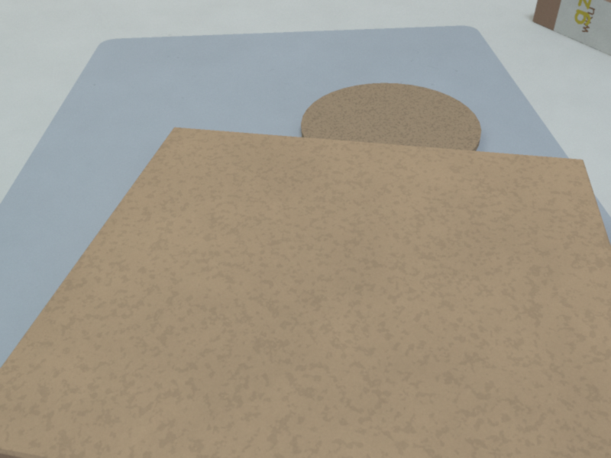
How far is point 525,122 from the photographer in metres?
0.287

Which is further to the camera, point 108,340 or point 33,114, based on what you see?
point 33,114

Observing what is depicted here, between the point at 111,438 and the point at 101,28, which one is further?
the point at 101,28

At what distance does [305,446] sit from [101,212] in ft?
0.486

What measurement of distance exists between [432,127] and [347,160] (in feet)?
0.237

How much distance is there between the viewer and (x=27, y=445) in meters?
0.136

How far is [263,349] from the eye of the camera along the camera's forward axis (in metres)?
0.156

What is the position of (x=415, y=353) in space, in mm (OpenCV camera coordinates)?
(30, 34, 153)

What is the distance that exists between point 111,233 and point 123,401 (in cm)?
6.9

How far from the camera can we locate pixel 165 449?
0.439 feet

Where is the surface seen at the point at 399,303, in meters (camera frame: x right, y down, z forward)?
(0.028, 0.022, 0.167)

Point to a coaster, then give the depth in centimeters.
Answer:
(392, 117), 28.6 centimeters

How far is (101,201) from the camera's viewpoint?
245mm

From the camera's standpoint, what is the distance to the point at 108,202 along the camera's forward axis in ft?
0.801

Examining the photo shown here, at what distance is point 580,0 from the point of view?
0.353 metres

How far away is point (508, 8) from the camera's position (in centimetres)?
41.2
